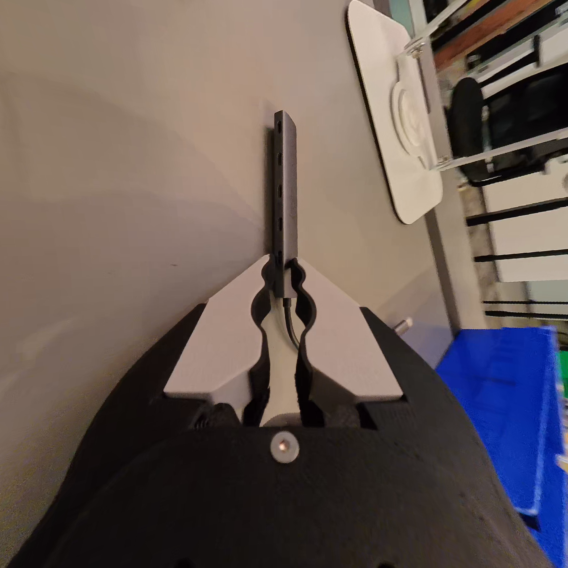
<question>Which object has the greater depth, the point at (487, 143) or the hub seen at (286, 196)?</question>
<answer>The point at (487, 143).</answer>
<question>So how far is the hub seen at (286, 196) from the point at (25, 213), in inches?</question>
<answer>Approx. 4.8 in.</answer>
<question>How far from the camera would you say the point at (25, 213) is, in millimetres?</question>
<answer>Approx. 88 mm.</answer>
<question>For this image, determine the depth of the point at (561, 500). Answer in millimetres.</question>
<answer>Approx. 304 mm.</answer>
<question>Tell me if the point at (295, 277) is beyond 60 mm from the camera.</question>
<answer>Yes.</answer>
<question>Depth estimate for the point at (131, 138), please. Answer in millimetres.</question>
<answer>Approx. 111 mm.</answer>
